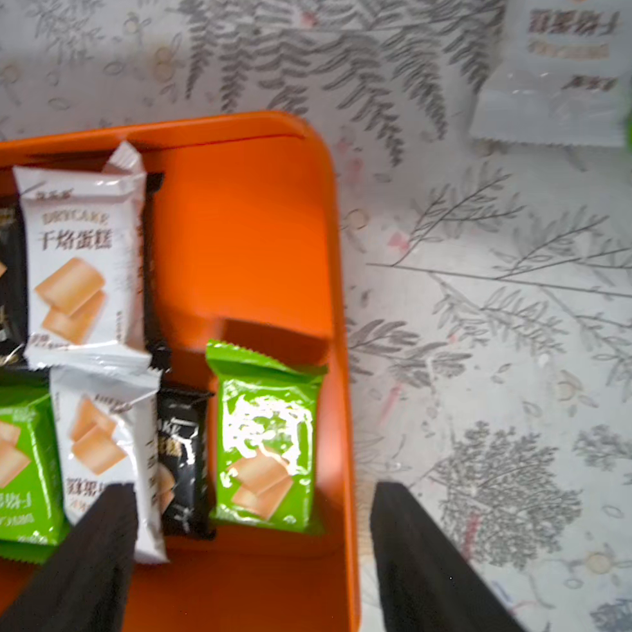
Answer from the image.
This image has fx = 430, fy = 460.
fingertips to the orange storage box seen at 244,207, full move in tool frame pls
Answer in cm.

Using the gripper's own axes, the move from the fingertips to the orange storage box seen at 244,207 is 0.6 cm left, 2.2 cm up and 11.8 cm forward.

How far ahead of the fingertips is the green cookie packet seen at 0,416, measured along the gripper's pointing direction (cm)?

Estimated 7.7 cm.

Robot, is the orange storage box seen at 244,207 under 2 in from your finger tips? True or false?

False

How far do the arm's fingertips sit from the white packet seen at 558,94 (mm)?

The fingertips are 165 mm from the white packet seen at 558,94.

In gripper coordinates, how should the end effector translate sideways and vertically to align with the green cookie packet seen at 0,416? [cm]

The sideways and vertical offset from the gripper's axis to the green cookie packet seen at 0,416 is 11.2 cm left and 5.4 cm down.

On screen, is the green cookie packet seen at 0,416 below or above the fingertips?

The green cookie packet seen at 0,416 appears above the fingertips in the picture.

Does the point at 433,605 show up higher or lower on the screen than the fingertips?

The point at 433,605 is lower in the photo.

